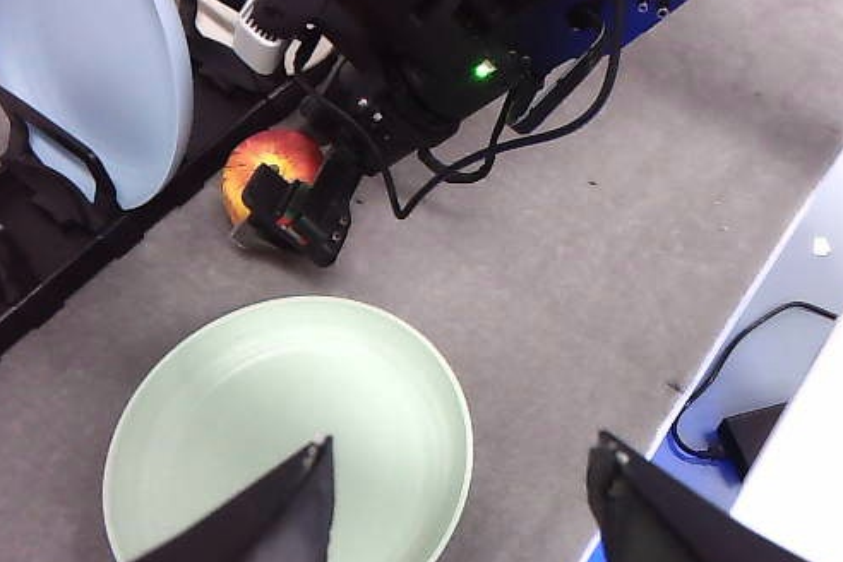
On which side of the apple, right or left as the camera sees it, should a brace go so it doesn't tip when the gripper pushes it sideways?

Left

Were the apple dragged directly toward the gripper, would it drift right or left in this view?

Right

